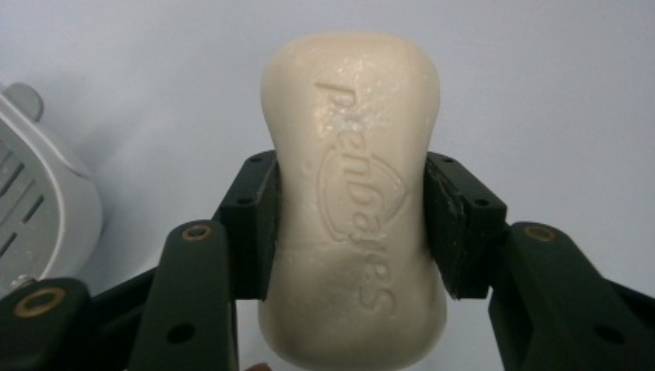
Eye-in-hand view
Euclidean the spot at (488, 25)–the white slatted soap dish at pixel (36, 209): 0.259 m
the spot at (62, 122) → the spot at (524, 96) length: 0.269 m
the white slatted soap dish at pixel (36, 209) vs the spot at (524, 96) farther: the spot at (524, 96)
the spot at (261, 40) ↔ the spot at (617, 248) distance: 0.238 m
depth reading for the spot at (261, 40): 0.200 m
